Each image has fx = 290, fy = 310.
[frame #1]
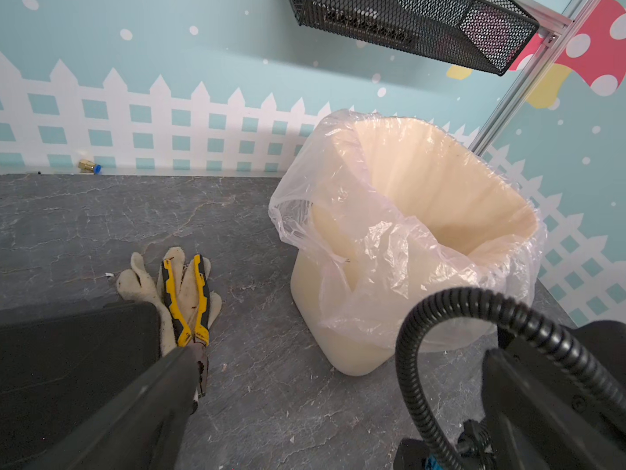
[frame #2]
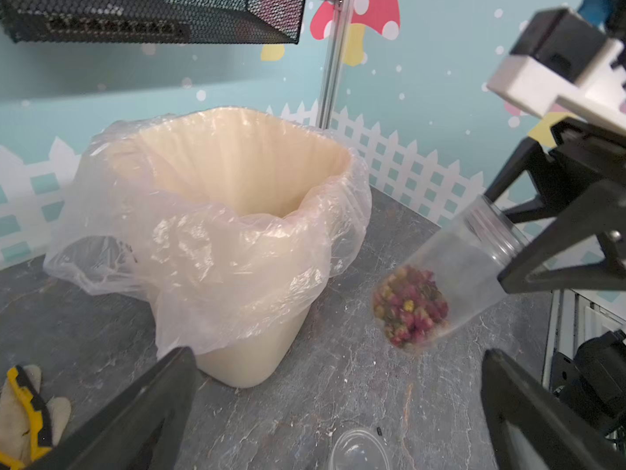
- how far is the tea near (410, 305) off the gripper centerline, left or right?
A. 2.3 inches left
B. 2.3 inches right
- B.
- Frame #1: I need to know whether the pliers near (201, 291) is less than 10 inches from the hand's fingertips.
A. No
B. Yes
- A.
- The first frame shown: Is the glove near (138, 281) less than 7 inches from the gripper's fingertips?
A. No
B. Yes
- A.
